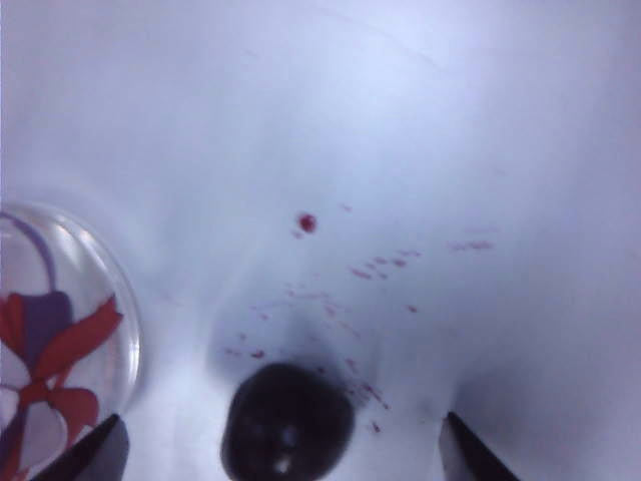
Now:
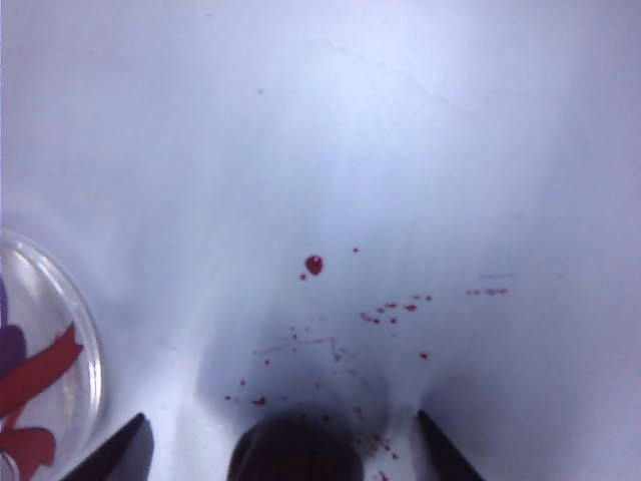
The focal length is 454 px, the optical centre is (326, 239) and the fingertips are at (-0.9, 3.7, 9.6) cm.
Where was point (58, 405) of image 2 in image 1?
[101, 369]
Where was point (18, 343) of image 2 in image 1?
[65, 308]
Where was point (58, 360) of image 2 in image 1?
[101, 326]
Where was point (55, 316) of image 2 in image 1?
[98, 285]
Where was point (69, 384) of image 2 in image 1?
[110, 351]
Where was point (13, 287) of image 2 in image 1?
[58, 256]
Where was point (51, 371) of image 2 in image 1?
[95, 336]
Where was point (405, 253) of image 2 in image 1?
[394, 211]
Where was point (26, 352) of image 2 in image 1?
[73, 316]
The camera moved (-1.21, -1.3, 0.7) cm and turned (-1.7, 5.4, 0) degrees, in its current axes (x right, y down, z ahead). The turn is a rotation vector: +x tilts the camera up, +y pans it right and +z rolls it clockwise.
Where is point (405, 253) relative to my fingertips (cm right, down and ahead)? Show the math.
Match in image 1: (394, 211)
Lens distortion: small
With the camera's turn undone = (394, 211) rotated by (1.7, -5.4, 0) degrees = (351, 198)
Shift in y = 198 - 253 = -55 px
Pixels from centre = 198 - 239 = -41 px
Depth = (focal length * move down - pixels from centre * move ahead) / shift = (454 * (-1.3) - (-41) * 0.7) / (-55) = (-590.2 - (-28.7)) / (-55) = -561.5 / (-55) = 10.2 cm
Right of the camera = (x - centre x) * depth / focal length = (405 - 326) * 10.2 / 454 = 1.8 cm
Down from the camera = (y - centre y) * depth / focal length = (253 - 239) * 10.2 / 454 = 0.3 cm
Offset = (right, down, depth) - fingertips = (1.8, 0.3, 10.2) - (-0.9, 3.7, 9.6) = (2.7, -3.4, 0.6) cm
Is that point where the fingertips would close? no
